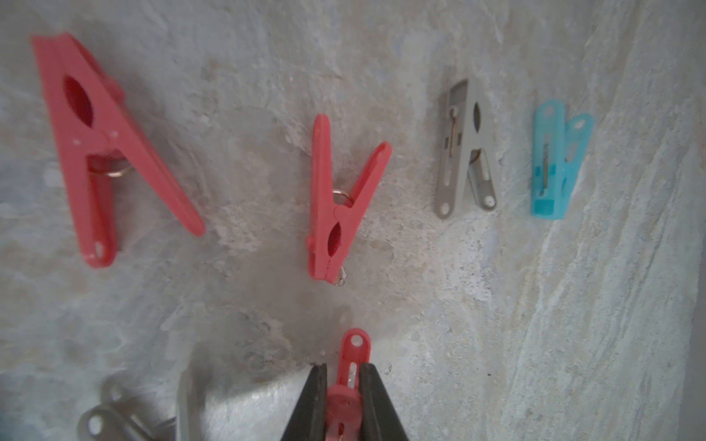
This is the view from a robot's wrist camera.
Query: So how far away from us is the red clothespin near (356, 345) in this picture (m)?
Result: Close to 0.108 m.
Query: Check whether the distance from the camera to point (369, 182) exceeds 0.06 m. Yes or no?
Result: Yes.
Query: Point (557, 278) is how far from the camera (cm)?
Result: About 15.6 cm.
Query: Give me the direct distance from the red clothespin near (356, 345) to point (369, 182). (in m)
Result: Approximately 0.065 m.
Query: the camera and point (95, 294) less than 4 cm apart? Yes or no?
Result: No.
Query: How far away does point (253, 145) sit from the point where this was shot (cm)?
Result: Roughly 9.0 cm from the viewpoint.
